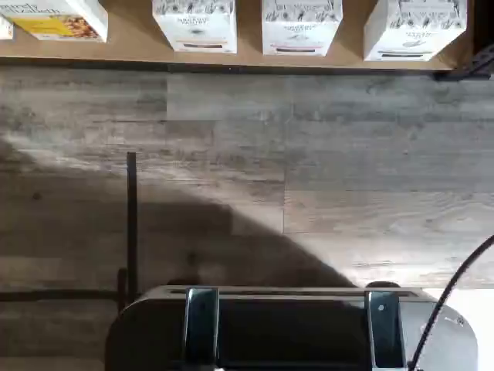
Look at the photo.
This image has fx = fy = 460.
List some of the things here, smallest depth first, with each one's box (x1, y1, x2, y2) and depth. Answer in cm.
- white tea box: [364, 0, 468, 61]; 71.1 cm
- white tea box: [262, 0, 343, 56]; 72.8 cm
- white tea box: [153, 0, 237, 53]; 75.5 cm
- white tea box: [0, 0, 108, 42]; 78.4 cm
- wooden shelf: [0, 0, 472, 70]; 89.2 cm

